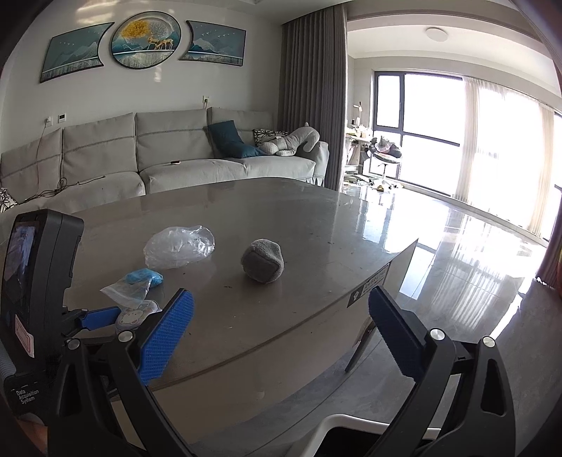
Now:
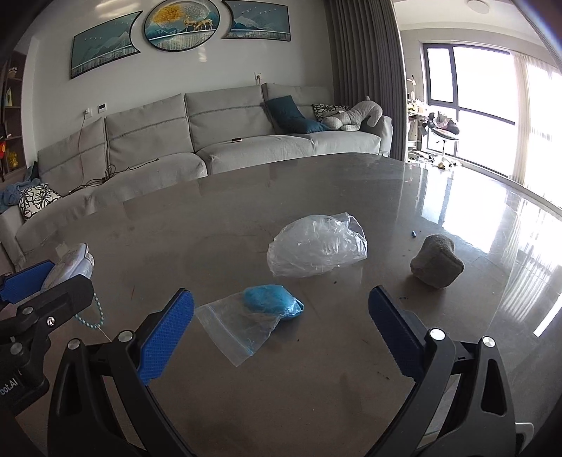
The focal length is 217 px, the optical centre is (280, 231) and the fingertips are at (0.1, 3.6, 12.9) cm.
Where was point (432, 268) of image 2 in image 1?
[247, 264]
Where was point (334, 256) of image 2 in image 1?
[178, 254]
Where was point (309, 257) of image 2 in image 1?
[163, 254]
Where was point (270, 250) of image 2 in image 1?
[144, 249]
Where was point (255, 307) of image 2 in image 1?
[133, 280]
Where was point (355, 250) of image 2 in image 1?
[195, 250]
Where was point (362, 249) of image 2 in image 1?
[202, 250]
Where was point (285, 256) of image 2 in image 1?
[150, 252]
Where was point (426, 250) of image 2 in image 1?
[245, 250]
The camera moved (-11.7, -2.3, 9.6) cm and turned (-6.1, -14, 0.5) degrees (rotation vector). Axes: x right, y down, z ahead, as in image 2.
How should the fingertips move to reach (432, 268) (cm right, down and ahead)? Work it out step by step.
Same point in image 1: (247, 264)
Lens distortion: too large to triangulate
Estimated depth: about 16.5 cm
Right of the camera: about 14.3 cm
Down from the camera: about 3.5 cm
Offset = (right, down, depth) - fingertips = (14.3, 3.5, 16.5) - (0.1, 3.6, 12.9) = (14.2, -0.1, 3.6) cm
If I closed now, would that point be between the fingertips? no
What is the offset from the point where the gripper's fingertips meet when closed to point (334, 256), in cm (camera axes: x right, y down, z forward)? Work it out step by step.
Same point in image 1: (178, 254)
Lens distortion: too large to triangulate
Estimated depth: about 19.5 cm
Right of the camera: about 5.0 cm
Down from the camera: about 2.4 cm
Offset = (right, down, depth) - fingertips = (5.0, 2.4, 19.5) - (0.1, 3.6, 12.9) = (4.9, -1.2, 6.6) cm
If I closed now, would that point be between the fingertips? no
